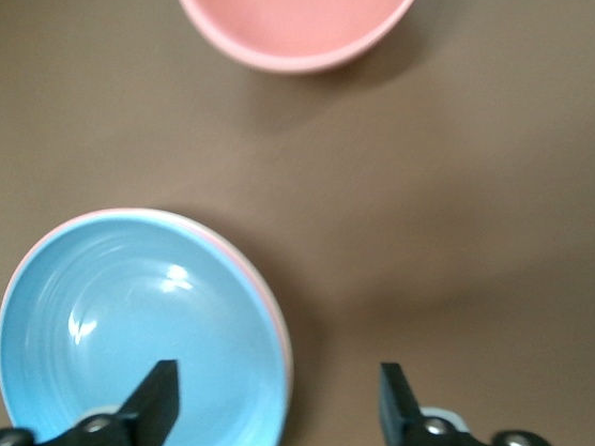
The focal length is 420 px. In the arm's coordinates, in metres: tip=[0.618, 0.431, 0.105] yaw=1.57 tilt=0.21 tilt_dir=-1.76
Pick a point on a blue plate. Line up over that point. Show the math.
Blue plate: at (137, 344)
Going straight down, the gripper lands at: (325, 307)
Gap right in the image ≈ -0.130 m
Gap up in the image ≈ -0.028 m
Image right, in the arm's axes = (cos(yaw), sin(yaw)) = (cos(1.57), sin(1.57)) = (0.001, 1.000)
Image up, in the arm's axes = (-sin(yaw), cos(yaw)) = (-1.000, 0.001)
Move = gap right × image right + gap up × image up = -0.130 × (0.001, 1.000) + (-0.028) × (-1.000, 0.001) = (0.028, -0.130) m
Target = tip + move = (0.618, 0.431) + (0.028, -0.130) = (0.646, 0.301) m
Length of the move = √(0.028² + (-0.130)²) = 0.133 m
Lined up to begin with (within 0.02 m)? 0.133 ≥ 0.02, so no
